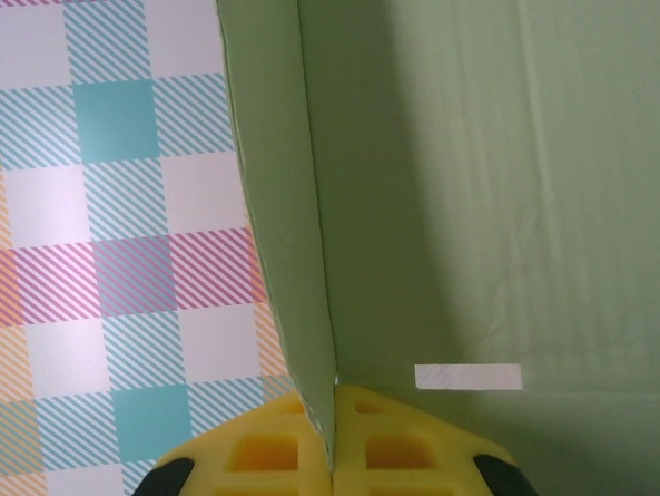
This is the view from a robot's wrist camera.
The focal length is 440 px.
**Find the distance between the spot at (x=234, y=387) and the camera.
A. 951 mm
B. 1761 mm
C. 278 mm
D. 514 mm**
D

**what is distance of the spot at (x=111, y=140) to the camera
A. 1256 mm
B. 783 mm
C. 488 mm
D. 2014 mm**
C

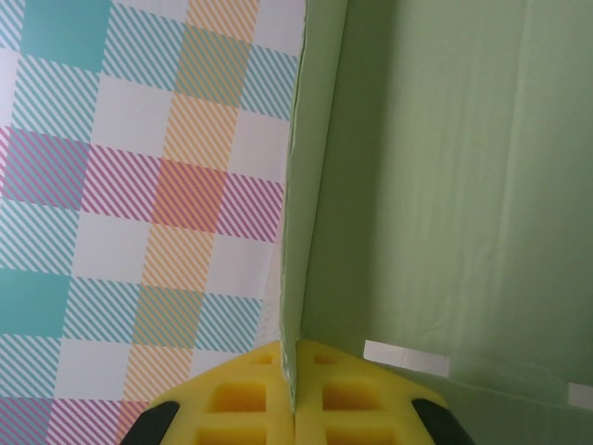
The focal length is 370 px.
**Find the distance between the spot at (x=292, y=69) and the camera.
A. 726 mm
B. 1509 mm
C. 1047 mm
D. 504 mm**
D

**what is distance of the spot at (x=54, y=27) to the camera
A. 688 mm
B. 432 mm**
B

